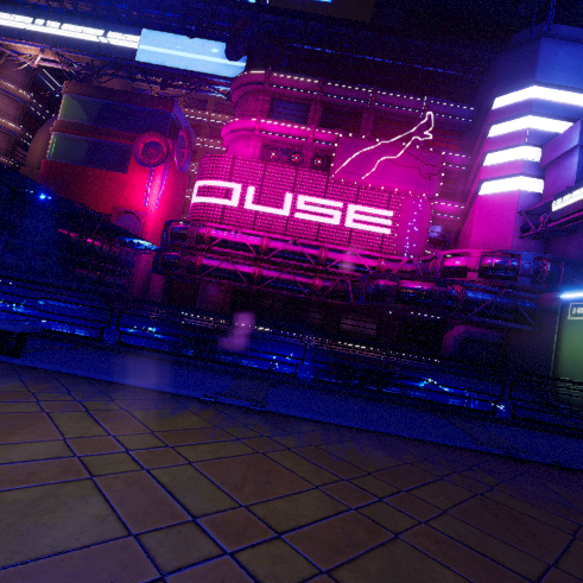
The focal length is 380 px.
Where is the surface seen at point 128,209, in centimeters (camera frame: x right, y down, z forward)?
(-1822, -923, 4326)

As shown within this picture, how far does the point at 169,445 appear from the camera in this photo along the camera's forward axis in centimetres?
407

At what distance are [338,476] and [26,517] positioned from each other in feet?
8.97

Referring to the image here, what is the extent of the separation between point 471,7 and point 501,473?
7597cm

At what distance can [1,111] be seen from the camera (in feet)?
164

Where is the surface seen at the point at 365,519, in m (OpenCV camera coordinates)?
(0.63, 1.93, 3.21)

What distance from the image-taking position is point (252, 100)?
36632mm

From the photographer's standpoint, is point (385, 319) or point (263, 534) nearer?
point (263, 534)

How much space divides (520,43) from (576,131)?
12554 millimetres

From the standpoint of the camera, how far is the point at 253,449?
440 centimetres

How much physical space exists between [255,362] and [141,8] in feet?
143

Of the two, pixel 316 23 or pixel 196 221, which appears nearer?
pixel 196 221

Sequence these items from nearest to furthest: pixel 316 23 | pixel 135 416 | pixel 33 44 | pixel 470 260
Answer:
pixel 135 416 → pixel 470 260 → pixel 316 23 → pixel 33 44

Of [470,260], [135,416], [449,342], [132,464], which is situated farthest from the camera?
[449,342]

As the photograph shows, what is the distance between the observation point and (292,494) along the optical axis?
11.3 feet

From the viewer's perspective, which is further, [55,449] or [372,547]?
[55,449]

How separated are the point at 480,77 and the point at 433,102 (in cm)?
1252

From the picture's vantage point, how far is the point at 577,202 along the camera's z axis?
22.0m

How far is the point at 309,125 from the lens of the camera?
116 feet

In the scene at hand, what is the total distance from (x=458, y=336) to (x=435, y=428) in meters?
20.3

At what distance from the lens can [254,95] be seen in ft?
120

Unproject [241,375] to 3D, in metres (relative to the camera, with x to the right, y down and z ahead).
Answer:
(-1.27, 2.17, 9.85)

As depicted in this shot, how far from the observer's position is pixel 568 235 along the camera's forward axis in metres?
25.9
